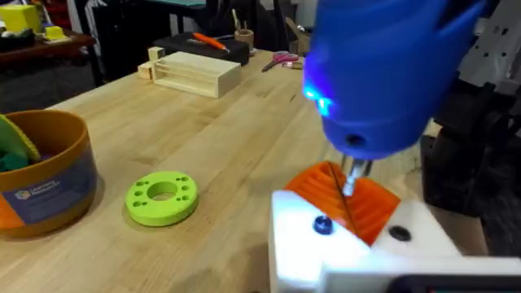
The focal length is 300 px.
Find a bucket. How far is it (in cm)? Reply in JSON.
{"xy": [45, 174], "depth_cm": 29.5}
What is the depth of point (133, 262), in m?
0.313
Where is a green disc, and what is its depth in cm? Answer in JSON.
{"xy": [161, 195], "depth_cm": 39.4}
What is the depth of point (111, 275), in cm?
29.9
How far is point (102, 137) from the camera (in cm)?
51.3
